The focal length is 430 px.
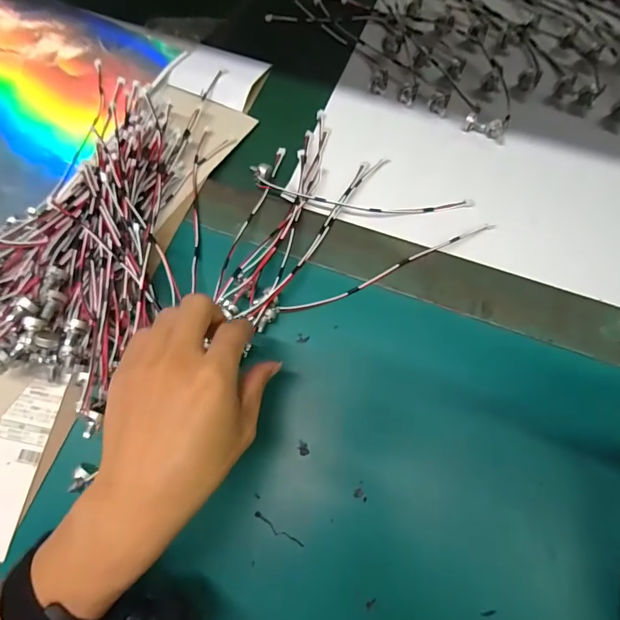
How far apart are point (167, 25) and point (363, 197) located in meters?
0.309

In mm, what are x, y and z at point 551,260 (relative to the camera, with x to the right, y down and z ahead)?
(202, -42, 356)

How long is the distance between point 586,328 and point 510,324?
57 millimetres

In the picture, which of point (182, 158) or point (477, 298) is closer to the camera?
point (477, 298)

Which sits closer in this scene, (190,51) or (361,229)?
(361,229)

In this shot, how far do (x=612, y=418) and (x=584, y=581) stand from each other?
0.119m

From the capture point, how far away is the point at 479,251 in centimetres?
36.3

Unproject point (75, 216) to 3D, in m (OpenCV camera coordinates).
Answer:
(-0.193, -0.077, 0.351)

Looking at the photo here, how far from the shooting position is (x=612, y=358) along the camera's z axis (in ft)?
1.055

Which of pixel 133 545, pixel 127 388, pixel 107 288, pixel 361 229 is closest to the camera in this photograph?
pixel 133 545

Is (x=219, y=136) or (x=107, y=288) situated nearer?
(x=107, y=288)

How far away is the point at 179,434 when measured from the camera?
0.216 metres

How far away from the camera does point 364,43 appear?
1.494 ft

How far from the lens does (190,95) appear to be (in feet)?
1.424

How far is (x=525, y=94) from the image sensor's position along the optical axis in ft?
1.398

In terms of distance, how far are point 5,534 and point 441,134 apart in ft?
1.637

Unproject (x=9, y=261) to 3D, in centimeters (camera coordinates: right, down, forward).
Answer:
(-24.2, -3.9, 34.3)

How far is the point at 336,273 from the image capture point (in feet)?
1.205

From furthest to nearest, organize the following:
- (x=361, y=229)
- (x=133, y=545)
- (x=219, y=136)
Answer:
(x=219, y=136) → (x=361, y=229) → (x=133, y=545)

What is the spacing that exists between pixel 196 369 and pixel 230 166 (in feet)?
0.825

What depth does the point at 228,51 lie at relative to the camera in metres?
0.458

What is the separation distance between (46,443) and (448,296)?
1.124 feet

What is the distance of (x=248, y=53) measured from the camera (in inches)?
18.11
